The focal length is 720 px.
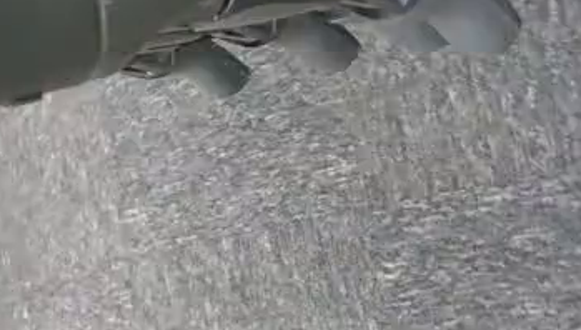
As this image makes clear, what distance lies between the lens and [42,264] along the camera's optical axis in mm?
1340

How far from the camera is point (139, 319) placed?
3.766 feet

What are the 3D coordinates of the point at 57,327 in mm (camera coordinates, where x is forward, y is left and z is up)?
(1325, 427, -300)

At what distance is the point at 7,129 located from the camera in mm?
1395

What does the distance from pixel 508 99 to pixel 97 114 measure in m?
0.72

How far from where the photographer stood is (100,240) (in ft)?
3.96

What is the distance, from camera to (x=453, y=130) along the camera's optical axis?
29.35 inches

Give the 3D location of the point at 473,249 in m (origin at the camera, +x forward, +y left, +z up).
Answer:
(0.736, -0.192, -0.088)

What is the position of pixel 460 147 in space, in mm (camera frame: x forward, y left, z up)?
(742, -177, 18)

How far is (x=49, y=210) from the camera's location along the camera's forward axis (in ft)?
4.31

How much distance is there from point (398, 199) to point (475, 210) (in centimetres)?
9.6

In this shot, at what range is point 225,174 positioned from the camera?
99.1 centimetres

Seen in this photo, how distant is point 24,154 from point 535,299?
1.00 m

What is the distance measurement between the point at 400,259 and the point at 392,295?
0.04m

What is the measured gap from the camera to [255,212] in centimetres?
95.3

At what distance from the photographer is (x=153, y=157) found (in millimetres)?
1095
